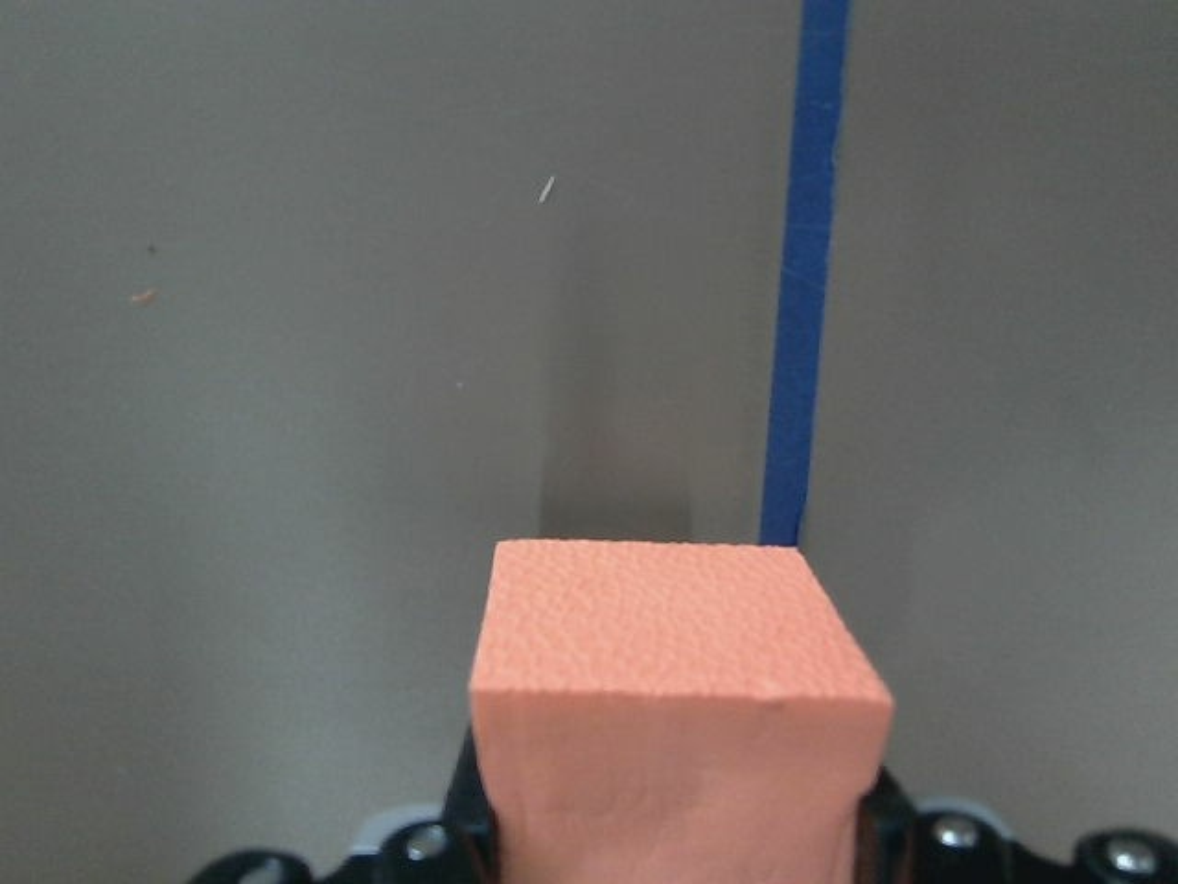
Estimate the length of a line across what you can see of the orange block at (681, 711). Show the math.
Physical size: about 5.8 cm
Endpoints: (473, 711), (891, 711)
Apparent size = 891 - 473 = 418 px
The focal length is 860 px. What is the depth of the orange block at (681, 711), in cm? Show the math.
Depth = focal length * physical size / apparent size = 860 * 5.8 / 418 = 11.9 cm
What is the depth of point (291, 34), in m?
0.175
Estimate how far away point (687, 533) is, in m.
0.192
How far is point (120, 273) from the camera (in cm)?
18.2
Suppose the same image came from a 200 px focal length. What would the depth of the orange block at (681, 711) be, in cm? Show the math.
Depth = focal length * physical size / apparent size = 200 * 5.8 / 418 = 2.8 cm
